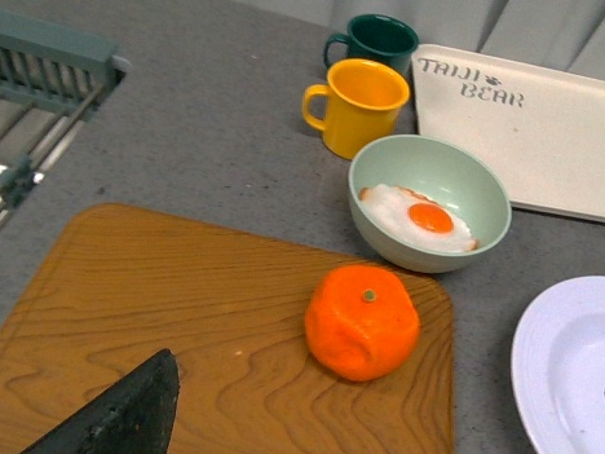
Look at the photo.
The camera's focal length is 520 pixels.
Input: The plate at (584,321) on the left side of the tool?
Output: no
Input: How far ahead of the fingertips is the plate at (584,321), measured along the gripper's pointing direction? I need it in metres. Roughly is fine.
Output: ~0.25 m
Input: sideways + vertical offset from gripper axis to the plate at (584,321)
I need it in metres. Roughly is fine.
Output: right by 0.18 m / down by 0.16 m
